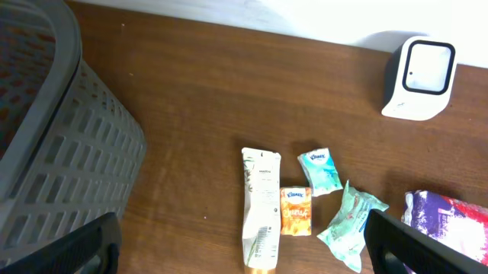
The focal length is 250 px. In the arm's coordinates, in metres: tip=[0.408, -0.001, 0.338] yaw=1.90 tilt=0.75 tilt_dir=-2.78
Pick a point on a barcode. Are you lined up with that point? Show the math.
Barcode: at (261, 234)
Going straight down, the gripper lands at: (249, 215)
Error right in the image ~ 0.020 m
Error up in the image ~ -0.029 m
Image right, in the arm's axes = (cos(yaw), sin(yaw)) = (cos(1.90), sin(1.90)) = (-0.323, 0.946)
Image up, in the arm's axes = (-sin(yaw), cos(yaw)) = (-0.946, -0.323)
Move = error right * image right + error up * image up = 0.020 * (-0.323, 0.946) + (-0.029) * (-0.946, -0.323) = (0.021, 0.028) m
New position = tip + move = (0.408, -0.001) + (0.021, 0.028) = (0.429, 0.027) m
Distance to move = sqrt(0.021**2 + 0.028**2) = 0.035 m
Lined up (within 0.02 m)? 0.035 >= 0.02, so no
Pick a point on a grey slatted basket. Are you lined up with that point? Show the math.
Grey slatted basket: at (52, 144)
Going straight down, the gripper lands at: (249, 215)
Error right in the image ~ -0.169 m
Error up in the image ~ 0.058 m
Image right, in the arm's axes = (cos(yaw), sin(yaw)) = (cos(1.90), sin(1.90)) = (-0.323, 0.946)
Image up, in the arm's axes = (-sin(yaw), cos(yaw)) = (-0.946, -0.323)
Move = error right * image right + error up * image up = -0.169 * (-0.323, 0.946) + 0.058 * (-0.946, -0.323) = (0.000, -0.179) m
New position = tip + move = (0.408, -0.001) + (0.000, -0.179) = (0.408, -0.180) m
Distance to move = sqrt(0.000**2 + (-0.179)**2) = 0.179 m
Lined up (within 0.02 m)? 0.179 >= 0.02, so no
